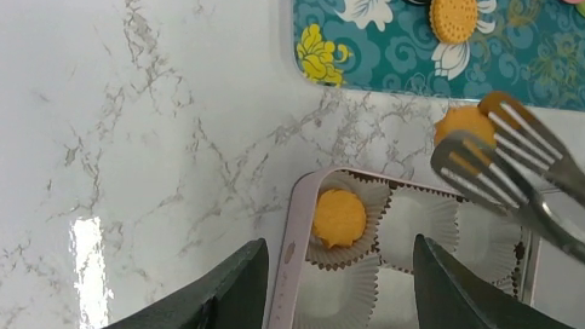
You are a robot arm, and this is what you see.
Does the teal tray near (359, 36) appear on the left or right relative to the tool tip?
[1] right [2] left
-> [1]
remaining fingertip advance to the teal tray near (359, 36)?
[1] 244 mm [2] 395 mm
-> [1]
